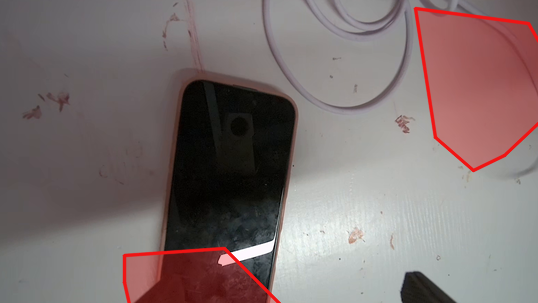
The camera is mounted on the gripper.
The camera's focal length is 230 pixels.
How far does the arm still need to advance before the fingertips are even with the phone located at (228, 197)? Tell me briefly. About 0.062m along the axis.
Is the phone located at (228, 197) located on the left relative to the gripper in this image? yes
